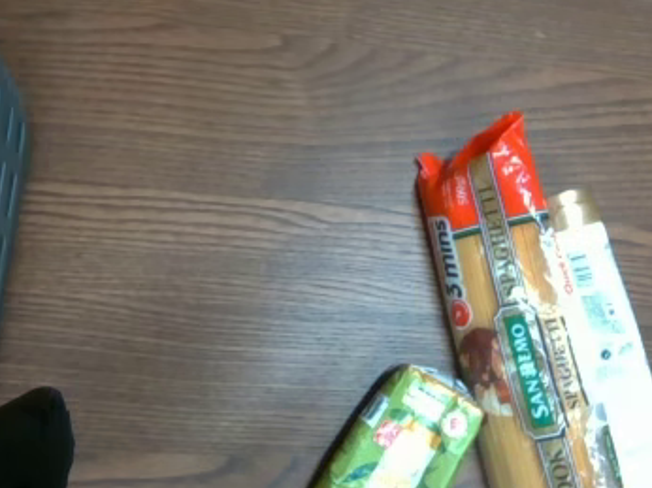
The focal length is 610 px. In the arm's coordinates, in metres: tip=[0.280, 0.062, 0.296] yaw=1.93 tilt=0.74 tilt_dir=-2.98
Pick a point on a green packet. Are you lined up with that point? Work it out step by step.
Green packet: pixel (383, 485)
Going straight down, the gripper lands at: (293, 382)
Gap right in the image ≈ 0.053 m
Gap up in the image ≈ -0.056 m
Image right, in the arm's axes = (cos(yaw), sin(yaw)) = (cos(1.93), sin(1.93)) = (-0.352, 0.936)
Image up, in the arm's axes = (-sin(yaw), cos(yaw)) = (-0.936, -0.352)
Move = gap right × image right + gap up × image up = 0.053 × (-0.352, 0.936) + (-0.056) × (-0.936, -0.352) = (0.034, 0.069) m
Target = tip + move = (0.280, 0.062) + (0.034, 0.069) = (0.314, 0.131) m
Distance to move = √(0.034² + 0.069²) = 0.077 m
Lined up (within 0.02 m)? 0.077 ≥ 0.02, so no
